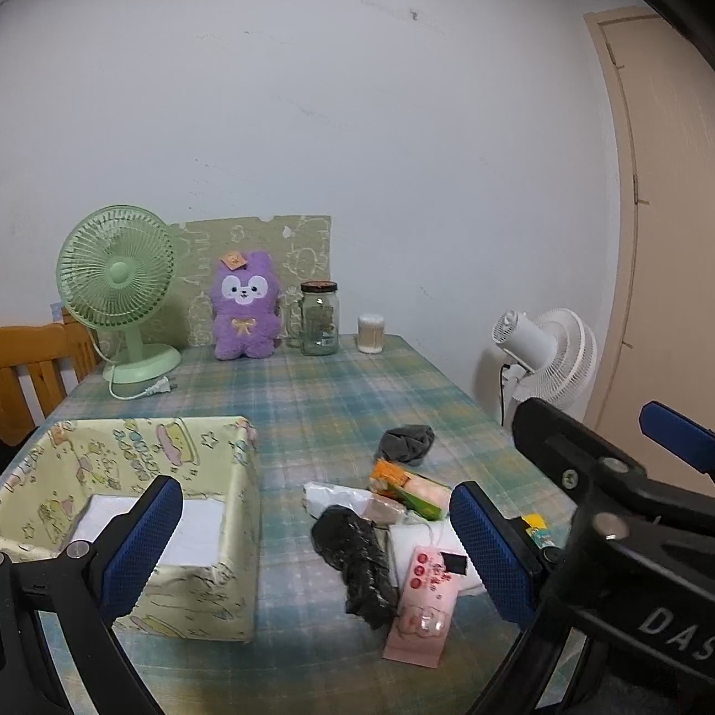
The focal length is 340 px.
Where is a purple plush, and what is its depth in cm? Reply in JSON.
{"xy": [244, 295], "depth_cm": 63.2}
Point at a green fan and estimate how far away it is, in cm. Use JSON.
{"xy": [115, 267], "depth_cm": 44.4}
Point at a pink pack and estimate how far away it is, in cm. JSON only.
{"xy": [419, 631], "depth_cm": 17.8}
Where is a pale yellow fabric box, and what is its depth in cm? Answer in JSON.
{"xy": [81, 459], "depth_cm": 27.4}
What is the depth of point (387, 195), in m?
0.667
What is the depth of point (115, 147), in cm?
51.0
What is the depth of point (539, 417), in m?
0.088
